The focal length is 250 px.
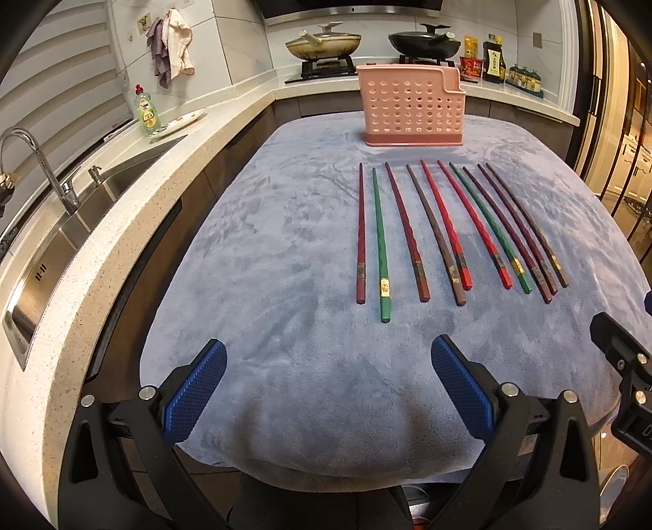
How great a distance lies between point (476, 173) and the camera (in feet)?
1.010

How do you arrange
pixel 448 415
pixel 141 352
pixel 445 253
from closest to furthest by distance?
1. pixel 448 415
2. pixel 445 253
3. pixel 141 352

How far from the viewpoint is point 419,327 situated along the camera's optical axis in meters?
0.182

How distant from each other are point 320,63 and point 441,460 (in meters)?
1.234

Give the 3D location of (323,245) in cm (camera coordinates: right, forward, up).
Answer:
(-0.3, 25.5, 1.9)

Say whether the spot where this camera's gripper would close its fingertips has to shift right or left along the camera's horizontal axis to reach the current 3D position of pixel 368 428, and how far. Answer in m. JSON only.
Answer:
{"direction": "right", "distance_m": 0.028}

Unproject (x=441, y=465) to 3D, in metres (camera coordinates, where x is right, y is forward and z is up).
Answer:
(0.075, 0.111, -0.131)

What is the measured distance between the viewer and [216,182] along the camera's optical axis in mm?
459

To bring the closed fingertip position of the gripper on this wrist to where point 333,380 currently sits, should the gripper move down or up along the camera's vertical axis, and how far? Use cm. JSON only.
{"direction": "down", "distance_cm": 4.8}

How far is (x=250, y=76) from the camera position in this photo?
0.801 meters

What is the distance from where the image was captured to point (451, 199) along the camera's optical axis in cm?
27.5

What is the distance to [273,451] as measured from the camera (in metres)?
0.136

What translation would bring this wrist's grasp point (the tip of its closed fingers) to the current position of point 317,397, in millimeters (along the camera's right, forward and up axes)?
(-6, 29, -59)

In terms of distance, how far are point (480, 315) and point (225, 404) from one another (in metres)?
0.216

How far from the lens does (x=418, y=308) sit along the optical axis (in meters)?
0.193

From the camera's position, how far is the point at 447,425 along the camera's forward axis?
129 mm

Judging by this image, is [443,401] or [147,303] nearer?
[443,401]

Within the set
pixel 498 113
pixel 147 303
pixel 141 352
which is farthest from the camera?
pixel 498 113

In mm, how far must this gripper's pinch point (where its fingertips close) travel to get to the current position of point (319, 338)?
64

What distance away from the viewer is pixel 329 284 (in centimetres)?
22.2

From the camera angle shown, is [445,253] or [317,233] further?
[317,233]

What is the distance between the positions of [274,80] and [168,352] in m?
1.197

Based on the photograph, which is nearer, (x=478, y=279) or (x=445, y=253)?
(x=478, y=279)

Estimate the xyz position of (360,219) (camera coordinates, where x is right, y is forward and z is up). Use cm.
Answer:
(3.7, 27.1, 4.9)

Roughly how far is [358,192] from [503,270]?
0.646ft

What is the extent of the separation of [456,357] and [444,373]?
14 mm

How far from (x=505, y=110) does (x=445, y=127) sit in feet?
2.119
